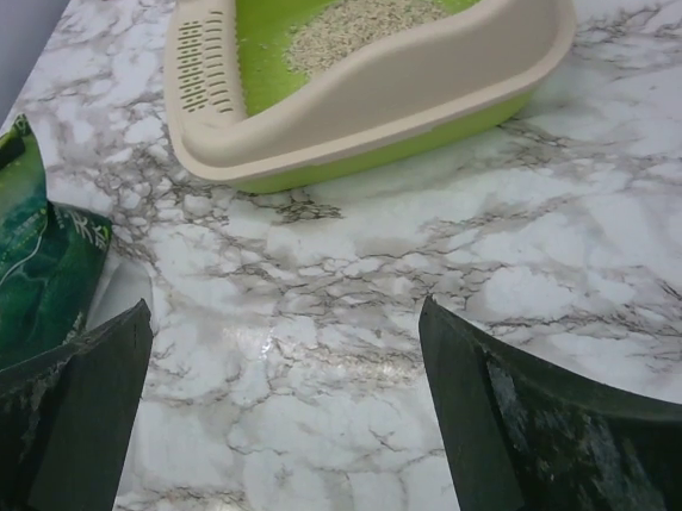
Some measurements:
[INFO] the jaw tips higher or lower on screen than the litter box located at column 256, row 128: Lower
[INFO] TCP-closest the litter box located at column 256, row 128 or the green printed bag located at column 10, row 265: The litter box
